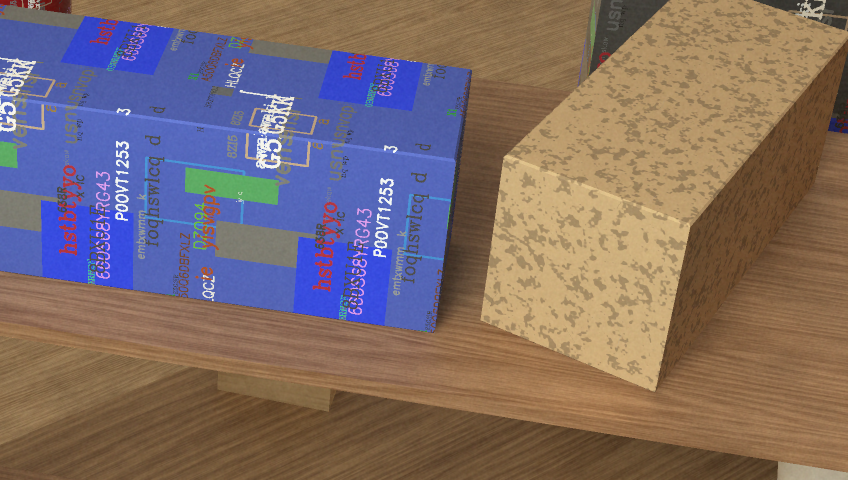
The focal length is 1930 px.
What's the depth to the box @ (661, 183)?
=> About 672mm.
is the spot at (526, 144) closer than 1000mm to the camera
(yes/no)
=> Yes.
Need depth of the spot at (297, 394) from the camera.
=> About 1114mm.
